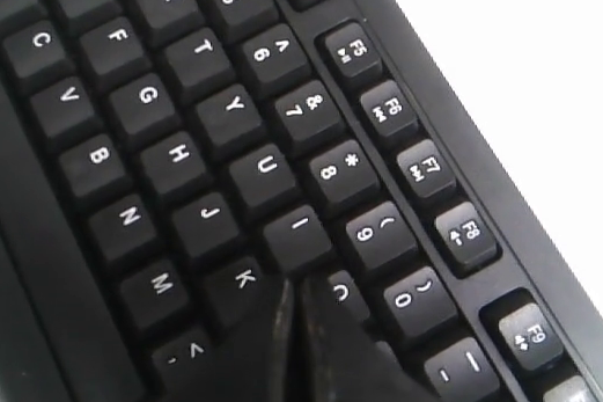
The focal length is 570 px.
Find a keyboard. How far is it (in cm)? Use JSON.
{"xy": [171, 119], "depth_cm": 15.2}
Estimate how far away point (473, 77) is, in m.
0.179
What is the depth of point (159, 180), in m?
0.148
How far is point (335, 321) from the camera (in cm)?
9.4
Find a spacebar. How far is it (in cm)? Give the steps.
Position in the image: (102, 379)
Edges: (6, 239), (63, 213)
Size in the image = √((63 − 6)² + (239 − 213)²) = 63 px
Physical size ≈ 1.6 cm
Distance = focal length × physical size / size in the image = 570 × 1.6 / 63 = 14.5 cm
